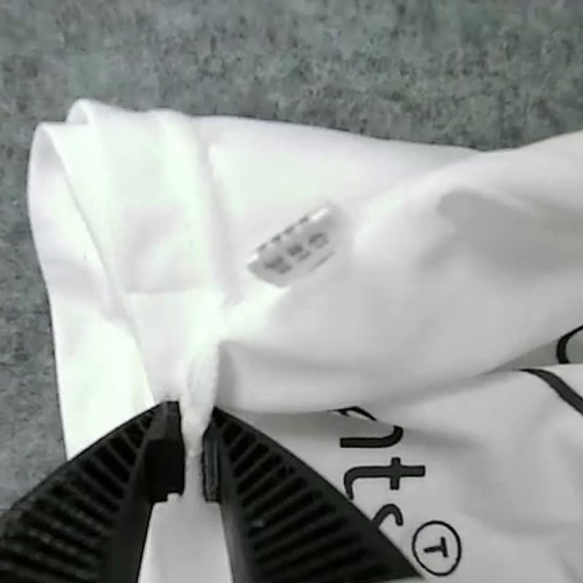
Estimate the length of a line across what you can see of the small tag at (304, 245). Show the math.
Real size ~ 2.0 cm
Edges: (258, 276), (339, 223)
Size in the image = sqrt((339 - 258)**2 + (276 - 223)**2) = 97 px
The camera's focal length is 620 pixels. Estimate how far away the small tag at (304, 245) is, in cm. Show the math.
Depth = focal length * real size / size in the image = 620 * 2.0 / 97 = 12.8 cm
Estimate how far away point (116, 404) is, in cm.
13.8
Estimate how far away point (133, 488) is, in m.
0.107
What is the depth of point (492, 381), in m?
0.139
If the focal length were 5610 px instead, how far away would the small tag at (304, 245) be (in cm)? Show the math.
Depth = focal length * real size / size in the image = 5610 * 2.0 / 97 = 115.7 cm
